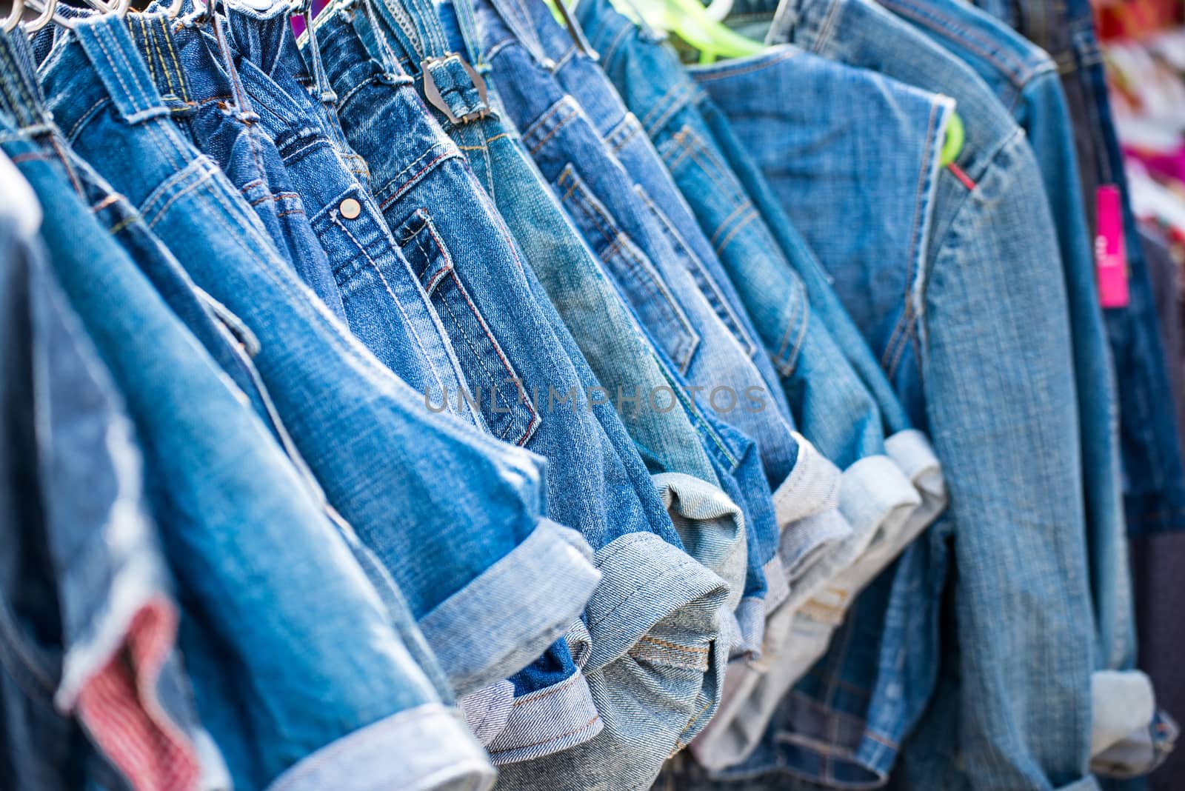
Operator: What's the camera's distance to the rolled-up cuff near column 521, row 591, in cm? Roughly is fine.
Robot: ~84 cm
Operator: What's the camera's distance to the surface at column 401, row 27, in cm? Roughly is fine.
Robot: ~111 cm
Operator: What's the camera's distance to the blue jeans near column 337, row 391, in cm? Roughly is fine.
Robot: ~84 cm
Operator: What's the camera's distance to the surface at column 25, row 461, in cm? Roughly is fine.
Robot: ~72 cm
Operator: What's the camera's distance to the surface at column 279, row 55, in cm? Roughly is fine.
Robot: ~105 cm
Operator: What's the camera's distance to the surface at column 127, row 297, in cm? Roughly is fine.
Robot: ~76 cm
